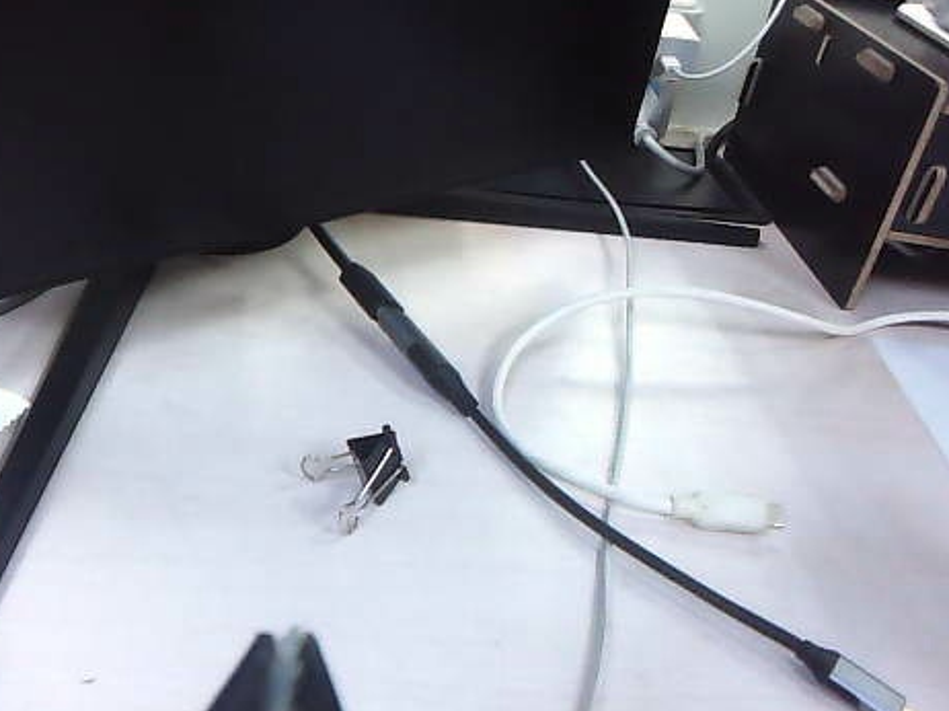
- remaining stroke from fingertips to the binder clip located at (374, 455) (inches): 7.1
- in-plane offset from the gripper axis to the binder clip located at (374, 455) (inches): 0.2 right, 4.7 down
